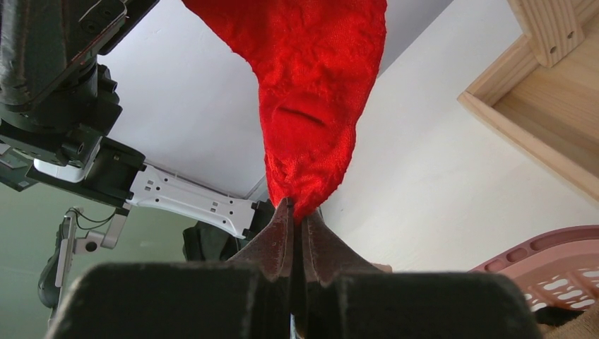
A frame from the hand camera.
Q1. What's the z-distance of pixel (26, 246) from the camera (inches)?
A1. Roughly 45.7 inches.

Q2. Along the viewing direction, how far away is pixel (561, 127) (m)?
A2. Roughly 0.344 meters from the viewpoint.

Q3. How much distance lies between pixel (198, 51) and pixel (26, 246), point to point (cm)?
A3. Best guess: 113.3 centimeters.

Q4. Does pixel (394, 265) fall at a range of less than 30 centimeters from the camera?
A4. Nope

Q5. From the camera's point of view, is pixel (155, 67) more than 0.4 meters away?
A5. Yep

